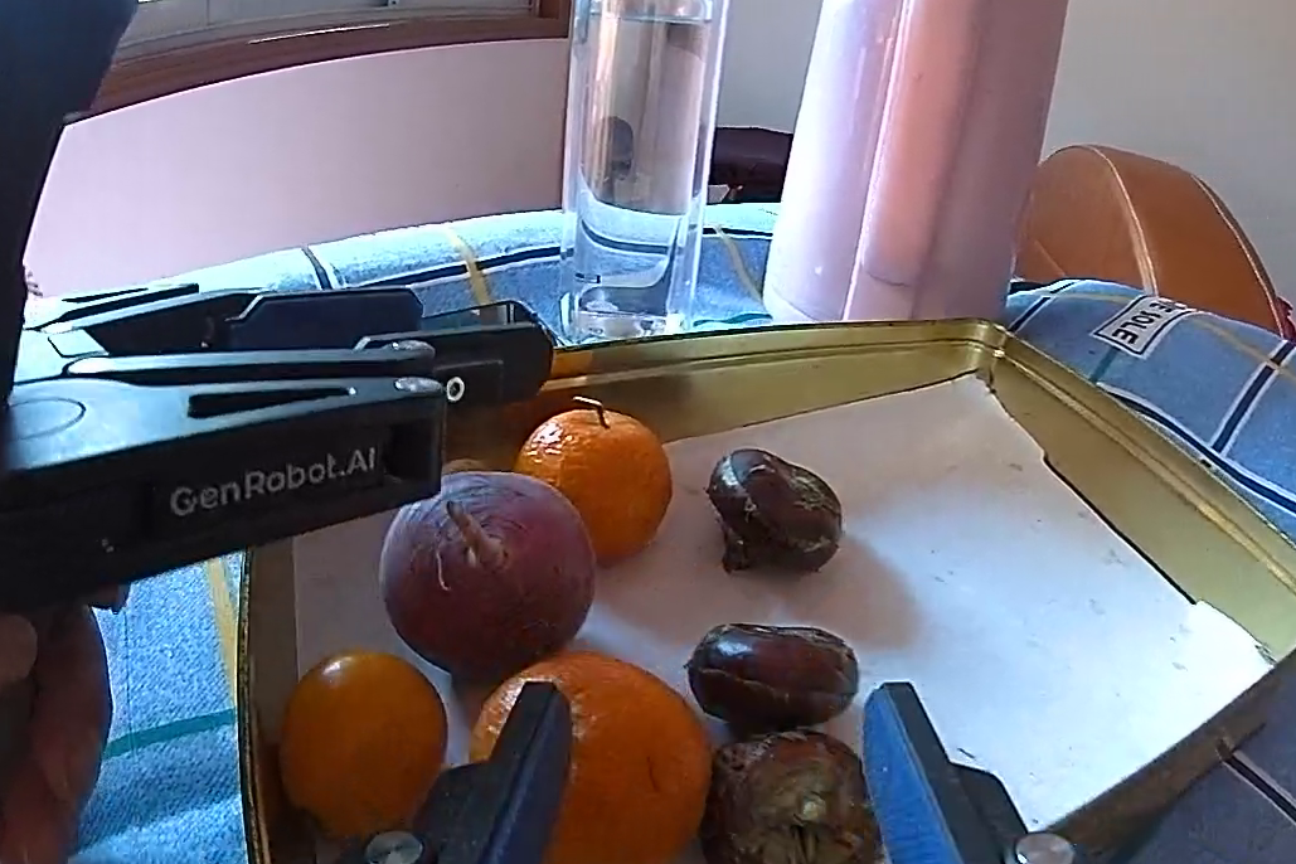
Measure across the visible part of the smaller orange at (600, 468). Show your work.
Physical span ~ 4.5 cm
Opposite edges: (553, 416), (657, 531)
Span in the image = sqrt((657 - 553)**2 + (531 - 416)**2) = 155 px
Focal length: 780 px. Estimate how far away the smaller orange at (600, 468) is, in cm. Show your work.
Distance = focal length * physical span / span in the image = 780 * 4.5 / 155 = 22.6 cm
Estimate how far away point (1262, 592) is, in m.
0.21
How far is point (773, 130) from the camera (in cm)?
212.5
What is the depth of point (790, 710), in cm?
16.5
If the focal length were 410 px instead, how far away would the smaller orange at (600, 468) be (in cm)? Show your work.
Distance = focal length * physical span / span in the image = 410 * 4.5 / 155 = 11.9 cm
